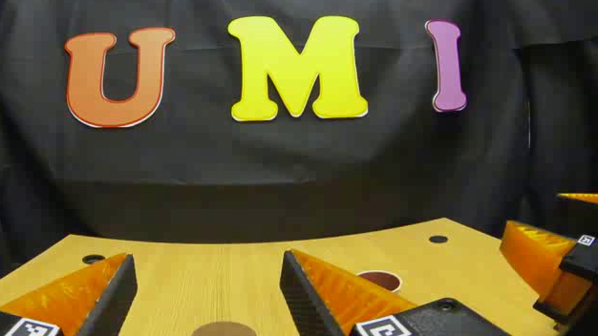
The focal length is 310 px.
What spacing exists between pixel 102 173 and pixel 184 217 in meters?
0.227

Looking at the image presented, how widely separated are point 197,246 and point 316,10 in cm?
71.9

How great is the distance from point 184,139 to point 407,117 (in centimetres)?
56.6

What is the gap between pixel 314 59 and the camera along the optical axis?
2.279 ft

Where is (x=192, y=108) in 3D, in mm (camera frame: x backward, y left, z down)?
(-640, 236, -151)

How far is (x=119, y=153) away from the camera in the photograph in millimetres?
603

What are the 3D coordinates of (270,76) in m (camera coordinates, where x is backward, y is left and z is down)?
(-0.674, 0.059, -0.237)

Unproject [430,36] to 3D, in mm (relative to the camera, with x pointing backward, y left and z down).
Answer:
(-758, -409, -399)

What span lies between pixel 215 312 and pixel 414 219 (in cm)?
61.7

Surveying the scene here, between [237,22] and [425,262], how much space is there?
0.741 meters

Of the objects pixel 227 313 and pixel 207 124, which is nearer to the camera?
pixel 227 313

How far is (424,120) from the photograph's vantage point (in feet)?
2.579

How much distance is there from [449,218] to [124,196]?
2.950 feet

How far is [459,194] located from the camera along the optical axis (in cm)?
85.5

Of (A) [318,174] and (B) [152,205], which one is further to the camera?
(A) [318,174]

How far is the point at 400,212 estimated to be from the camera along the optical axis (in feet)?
2.675

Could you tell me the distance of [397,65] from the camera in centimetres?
75.6

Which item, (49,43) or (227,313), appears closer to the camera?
(227,313)

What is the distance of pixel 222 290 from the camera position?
1.581ft

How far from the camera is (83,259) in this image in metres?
0.491

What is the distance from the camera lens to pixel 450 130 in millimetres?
809
